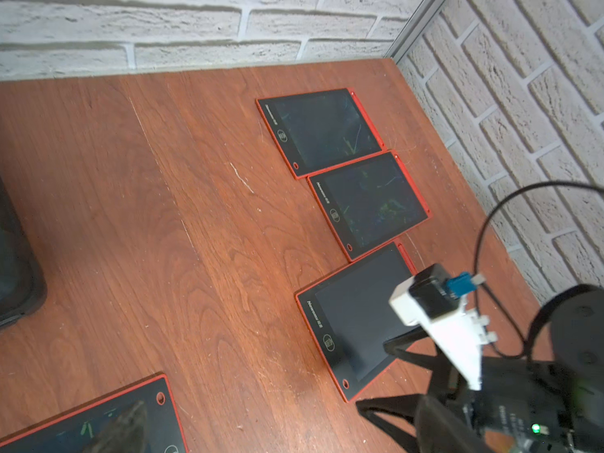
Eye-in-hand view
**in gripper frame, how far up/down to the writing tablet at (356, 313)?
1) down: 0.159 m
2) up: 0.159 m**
1

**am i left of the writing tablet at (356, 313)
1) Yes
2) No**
1

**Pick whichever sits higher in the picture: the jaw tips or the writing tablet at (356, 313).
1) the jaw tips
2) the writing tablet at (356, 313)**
2

